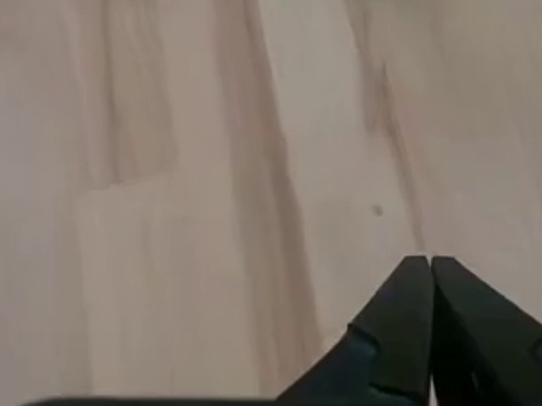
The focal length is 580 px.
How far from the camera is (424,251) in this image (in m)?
0.216

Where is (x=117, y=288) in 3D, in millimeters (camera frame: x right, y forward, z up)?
(-60, 250, -34)

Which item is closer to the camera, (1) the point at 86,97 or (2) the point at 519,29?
(2) the point at 519,29

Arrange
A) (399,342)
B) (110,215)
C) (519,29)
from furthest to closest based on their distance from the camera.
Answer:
(110,215) → (519,29) → (399,342)

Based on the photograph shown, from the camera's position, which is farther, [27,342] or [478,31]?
[27,342]

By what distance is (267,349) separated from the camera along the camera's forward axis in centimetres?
22.7

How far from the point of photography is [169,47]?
0.264 m

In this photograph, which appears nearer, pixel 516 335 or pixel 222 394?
pixel 516 335

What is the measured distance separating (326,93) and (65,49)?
4.88 inches

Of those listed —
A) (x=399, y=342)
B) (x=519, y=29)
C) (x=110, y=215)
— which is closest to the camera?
(x=399, y=342)

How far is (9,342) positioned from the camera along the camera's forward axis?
261mm

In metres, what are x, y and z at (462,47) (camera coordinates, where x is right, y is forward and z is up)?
(0.080, 0.227, 0.065)

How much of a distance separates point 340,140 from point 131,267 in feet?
0.327

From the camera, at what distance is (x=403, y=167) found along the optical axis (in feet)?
0.737

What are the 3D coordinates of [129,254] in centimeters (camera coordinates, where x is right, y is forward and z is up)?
(-5.6, 25.0, -2.1)

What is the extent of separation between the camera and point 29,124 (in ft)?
0.904

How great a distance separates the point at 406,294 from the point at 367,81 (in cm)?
16.7

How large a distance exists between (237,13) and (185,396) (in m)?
0.161

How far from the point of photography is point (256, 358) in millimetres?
228

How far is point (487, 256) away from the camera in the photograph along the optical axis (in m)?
0.209

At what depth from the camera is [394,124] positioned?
22.9cm

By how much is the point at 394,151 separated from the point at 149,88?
112mm

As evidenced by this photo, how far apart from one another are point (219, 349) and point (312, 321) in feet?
0.124
